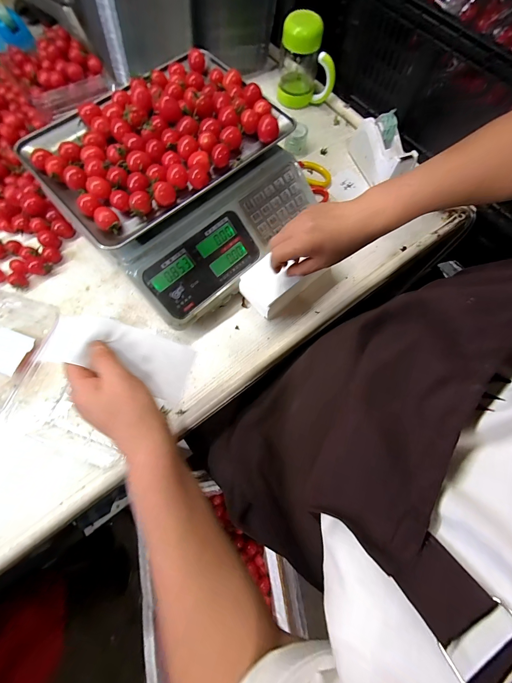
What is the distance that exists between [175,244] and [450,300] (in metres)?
0.339

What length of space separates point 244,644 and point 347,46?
0.904 m

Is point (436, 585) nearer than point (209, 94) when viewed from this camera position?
Yes

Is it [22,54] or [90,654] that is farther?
[90,654]

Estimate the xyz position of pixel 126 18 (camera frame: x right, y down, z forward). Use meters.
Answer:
(-0.233, -0.582, 0.489)

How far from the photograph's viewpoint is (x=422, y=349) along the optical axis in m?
0.196

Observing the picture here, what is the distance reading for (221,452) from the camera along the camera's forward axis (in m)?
0.413

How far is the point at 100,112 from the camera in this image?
0.389 m

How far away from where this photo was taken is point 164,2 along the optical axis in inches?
18.89

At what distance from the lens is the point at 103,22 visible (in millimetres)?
452

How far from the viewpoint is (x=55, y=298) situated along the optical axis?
17.96 inches

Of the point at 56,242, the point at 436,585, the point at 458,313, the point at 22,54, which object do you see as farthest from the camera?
the point at 22,54

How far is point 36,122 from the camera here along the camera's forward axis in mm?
525

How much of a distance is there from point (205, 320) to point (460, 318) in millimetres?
346

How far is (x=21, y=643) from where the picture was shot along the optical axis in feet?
1.915

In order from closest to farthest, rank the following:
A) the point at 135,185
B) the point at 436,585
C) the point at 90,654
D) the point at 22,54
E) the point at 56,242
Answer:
1. the point at 436,585
2. the point at 135,185
3. the point at 56,242
4. the point at 22,54
5. the point at 90,654

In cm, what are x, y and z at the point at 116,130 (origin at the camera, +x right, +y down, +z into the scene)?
(-19.6, -29.6, 38.1)

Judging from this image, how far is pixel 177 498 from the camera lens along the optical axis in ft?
0.782

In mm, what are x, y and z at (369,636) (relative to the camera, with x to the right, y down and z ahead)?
(63, 164, 150)

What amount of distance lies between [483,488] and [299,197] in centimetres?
44.7

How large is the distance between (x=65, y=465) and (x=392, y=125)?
0.774 m

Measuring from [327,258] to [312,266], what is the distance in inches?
0.93

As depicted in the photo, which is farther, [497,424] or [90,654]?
[90,654]
